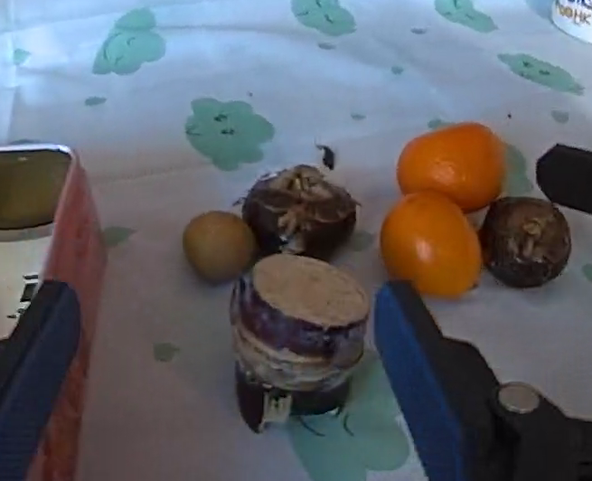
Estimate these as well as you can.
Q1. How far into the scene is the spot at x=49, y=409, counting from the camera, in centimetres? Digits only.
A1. 9.2

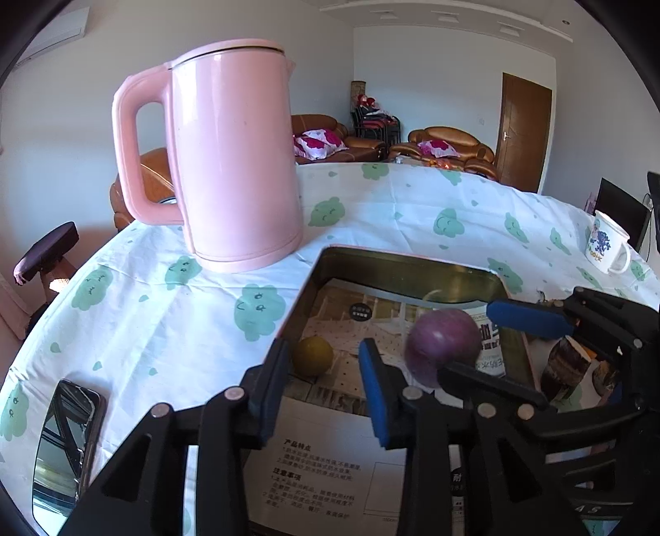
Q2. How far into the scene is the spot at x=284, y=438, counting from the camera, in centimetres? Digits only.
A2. 12.2

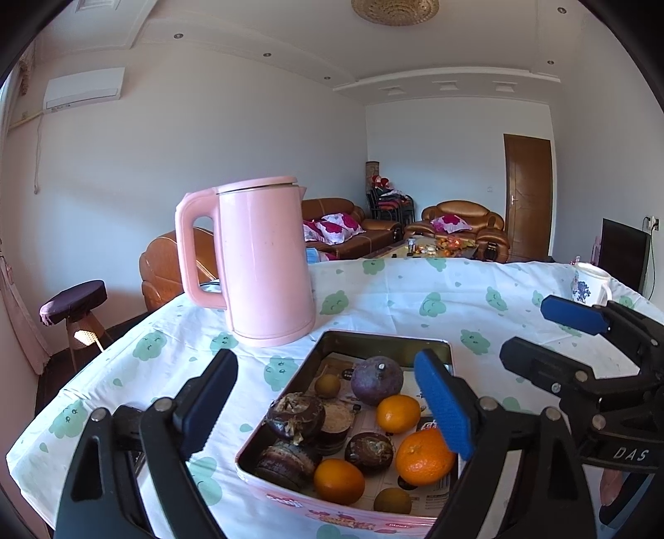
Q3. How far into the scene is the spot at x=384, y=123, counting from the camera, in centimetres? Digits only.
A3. 402.0

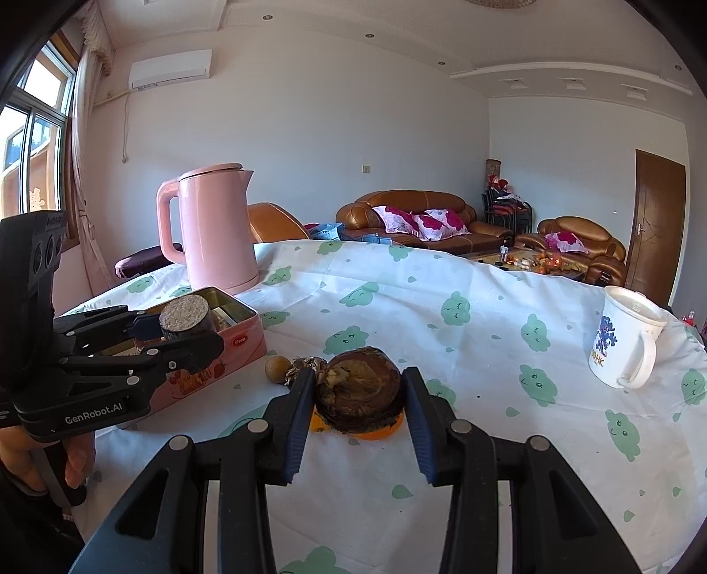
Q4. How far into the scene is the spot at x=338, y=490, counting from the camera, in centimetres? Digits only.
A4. 14.6

